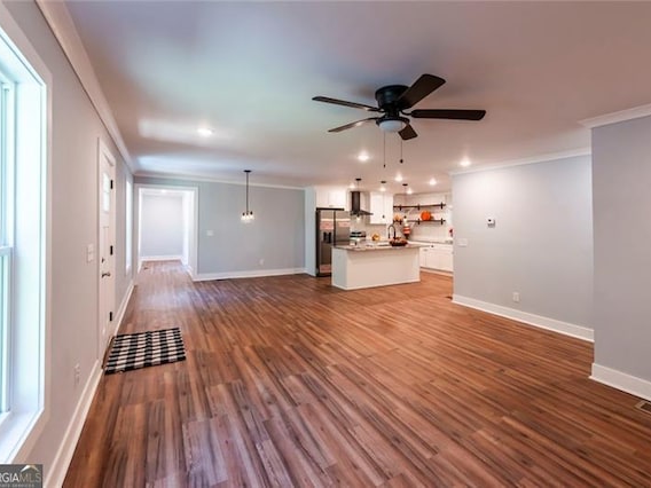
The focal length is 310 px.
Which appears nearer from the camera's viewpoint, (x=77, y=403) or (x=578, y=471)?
(x=578, y=471)

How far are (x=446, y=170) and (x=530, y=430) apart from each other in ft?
14.5

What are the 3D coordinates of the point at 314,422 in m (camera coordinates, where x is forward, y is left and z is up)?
(2.18, 0.07, -1.26)

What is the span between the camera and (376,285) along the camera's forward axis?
6.76 meters

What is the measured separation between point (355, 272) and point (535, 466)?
16.0ft

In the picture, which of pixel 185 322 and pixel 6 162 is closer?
pixel 6 162

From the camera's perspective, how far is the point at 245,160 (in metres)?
5.23

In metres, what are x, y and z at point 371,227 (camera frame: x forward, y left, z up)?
(9.92, -1.53, 0.54)

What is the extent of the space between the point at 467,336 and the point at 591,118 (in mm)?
2687

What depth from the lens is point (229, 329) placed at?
13.6ft

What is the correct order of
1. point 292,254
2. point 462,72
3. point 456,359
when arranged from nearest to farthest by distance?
point 462,72 → point 456,359 → point 292,254

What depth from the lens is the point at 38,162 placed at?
1.47 metres

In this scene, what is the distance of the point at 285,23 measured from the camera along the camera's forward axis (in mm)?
1652

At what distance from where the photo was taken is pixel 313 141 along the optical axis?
3.92 metres

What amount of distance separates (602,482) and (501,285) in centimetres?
347

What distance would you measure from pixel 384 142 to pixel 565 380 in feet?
10.4

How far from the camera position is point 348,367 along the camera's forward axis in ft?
9.94

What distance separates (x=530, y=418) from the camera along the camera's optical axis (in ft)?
7.19

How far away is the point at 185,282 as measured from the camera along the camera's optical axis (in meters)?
7.39

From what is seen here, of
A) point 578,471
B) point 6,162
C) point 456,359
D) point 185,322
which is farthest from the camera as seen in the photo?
point 185,322

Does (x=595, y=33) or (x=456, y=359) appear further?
(x=456, y=359)

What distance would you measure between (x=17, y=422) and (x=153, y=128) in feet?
10.2

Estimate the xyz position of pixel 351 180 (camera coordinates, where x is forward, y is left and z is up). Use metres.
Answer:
(7.40, -0.64, 1.54)
